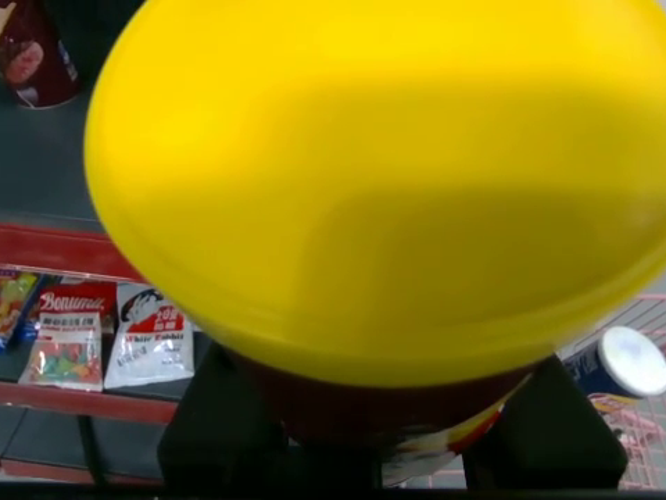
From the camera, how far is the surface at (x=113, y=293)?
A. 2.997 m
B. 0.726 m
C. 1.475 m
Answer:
B.
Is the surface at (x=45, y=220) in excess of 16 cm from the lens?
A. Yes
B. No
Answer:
A.
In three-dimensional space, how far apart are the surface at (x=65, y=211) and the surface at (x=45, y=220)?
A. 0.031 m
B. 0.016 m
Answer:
B.
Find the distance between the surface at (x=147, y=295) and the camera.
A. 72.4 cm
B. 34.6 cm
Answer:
A.
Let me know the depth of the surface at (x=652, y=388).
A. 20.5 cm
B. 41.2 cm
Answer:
B.
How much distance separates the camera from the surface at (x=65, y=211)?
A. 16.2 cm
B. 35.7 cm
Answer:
B.
